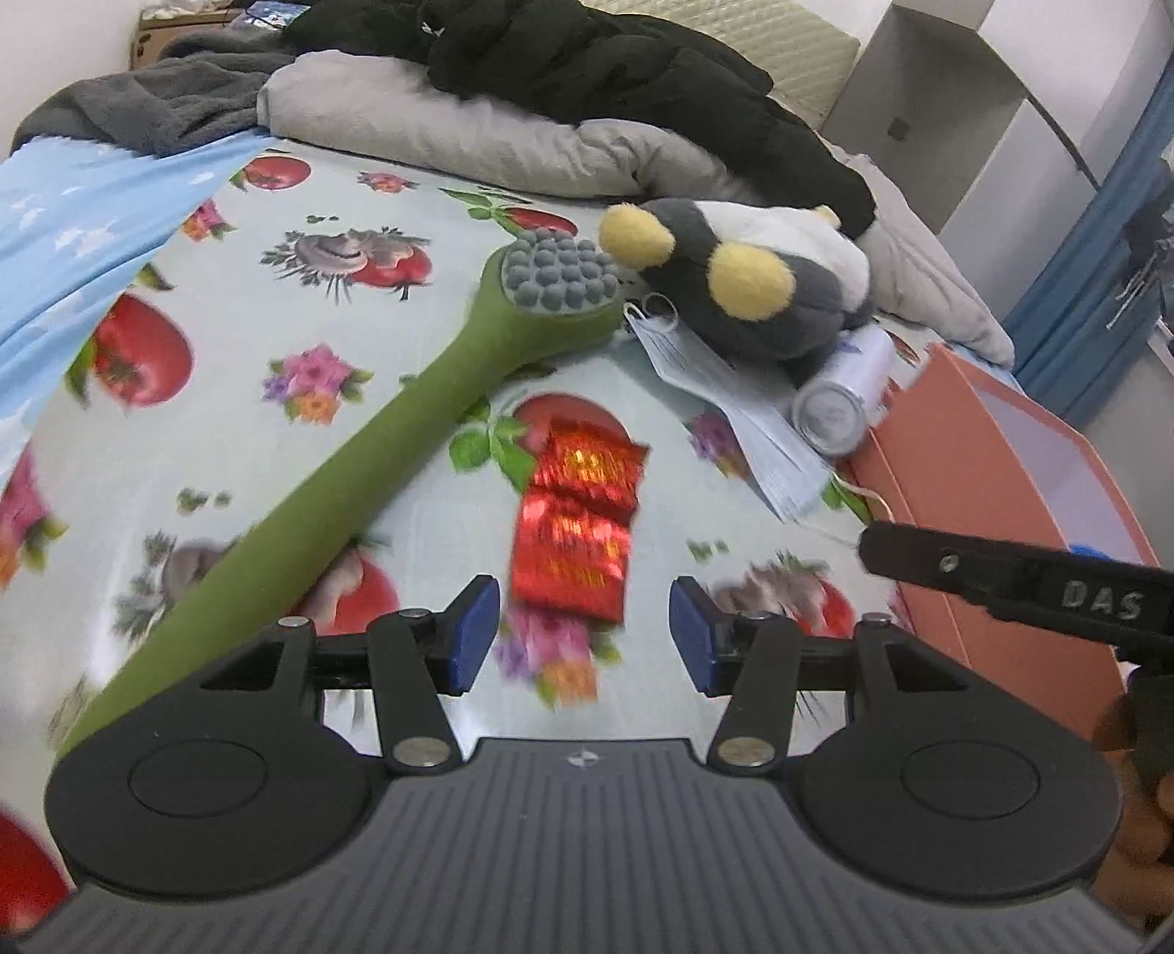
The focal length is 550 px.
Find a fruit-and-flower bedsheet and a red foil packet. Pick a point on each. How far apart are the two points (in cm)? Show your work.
Fruit-and-flower bedsheet: pixel (323, 276), depth ≈ 32.1 cm
Red foil packet: pixel (588, 465), depth ≈ 27.3 cm
Offset across the image ≈ 21.5 cm
Depth offset = 32.1 - 27.3 = 4.8 cm
Straight-line distance = √(offset across the image² + depth offset²) = √(21.5² + 4.8²) = 22.0 cm
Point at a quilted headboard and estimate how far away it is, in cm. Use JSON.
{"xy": [808, 57], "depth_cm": 142.7}
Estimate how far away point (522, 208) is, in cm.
47.8
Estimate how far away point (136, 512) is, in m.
0.176
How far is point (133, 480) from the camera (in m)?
0.182
